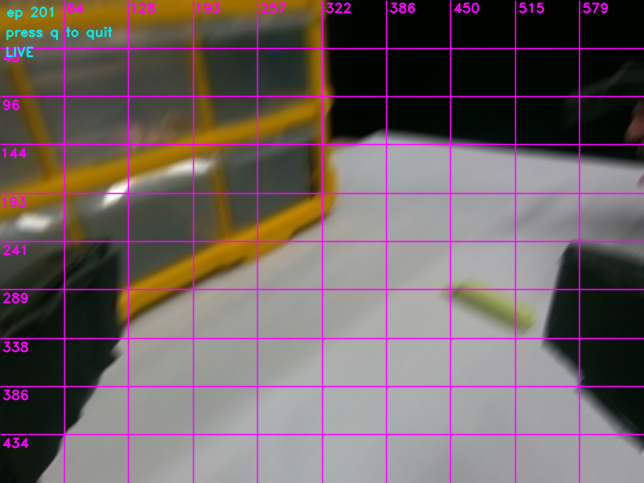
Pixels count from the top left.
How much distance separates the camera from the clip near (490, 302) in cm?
Approximately 31 cm.

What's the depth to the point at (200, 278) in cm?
Somewhere near 37 cm.

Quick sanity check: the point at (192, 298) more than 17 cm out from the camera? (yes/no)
yes

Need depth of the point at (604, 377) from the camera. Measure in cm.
Somewhere near 8 cm.

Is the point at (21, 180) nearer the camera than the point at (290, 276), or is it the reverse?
Should be the point at (21, 180).

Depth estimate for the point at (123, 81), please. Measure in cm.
I'd say 28 cm.

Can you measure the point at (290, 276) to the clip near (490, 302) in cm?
My estimate is 16 cm.

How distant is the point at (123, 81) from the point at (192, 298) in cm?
It's about 17 cm.

